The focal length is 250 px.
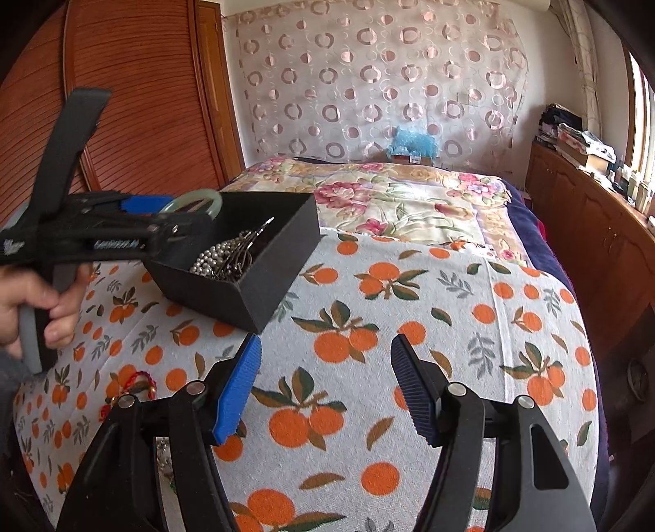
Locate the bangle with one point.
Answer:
(204, 197)

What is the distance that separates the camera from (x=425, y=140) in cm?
158.6

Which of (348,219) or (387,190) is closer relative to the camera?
(348,219)

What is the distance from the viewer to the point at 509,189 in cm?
95.8

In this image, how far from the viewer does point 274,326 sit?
19.2 centimetres

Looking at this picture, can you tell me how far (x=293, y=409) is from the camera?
14.2 centimetres

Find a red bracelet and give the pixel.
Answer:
[141,381]

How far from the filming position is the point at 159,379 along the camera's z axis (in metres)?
0.16

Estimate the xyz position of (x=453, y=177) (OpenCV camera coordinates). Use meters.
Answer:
(0.628, -0.486, 1.067)

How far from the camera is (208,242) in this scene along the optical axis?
267 millimetres

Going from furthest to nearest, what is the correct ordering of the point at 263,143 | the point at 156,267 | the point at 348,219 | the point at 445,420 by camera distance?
the point at 263,143
the point at 348,219
the point at 156,267
the point at 445,420

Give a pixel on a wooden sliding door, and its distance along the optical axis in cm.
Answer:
(143, 102), 63.9 cm

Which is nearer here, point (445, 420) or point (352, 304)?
point (445, 420)

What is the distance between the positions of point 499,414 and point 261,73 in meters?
2.36

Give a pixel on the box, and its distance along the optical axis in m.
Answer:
[270,278], 0.185 m

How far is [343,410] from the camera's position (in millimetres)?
139

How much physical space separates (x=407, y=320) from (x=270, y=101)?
2.21 m

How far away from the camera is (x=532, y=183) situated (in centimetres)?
135.0

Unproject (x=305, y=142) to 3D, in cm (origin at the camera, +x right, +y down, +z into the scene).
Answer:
(-17.9, -112.5, 191.4)

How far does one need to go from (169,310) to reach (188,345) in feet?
0.18

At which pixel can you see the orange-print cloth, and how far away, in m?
(409, 311), 0.190 m

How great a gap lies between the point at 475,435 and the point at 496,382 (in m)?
0.12
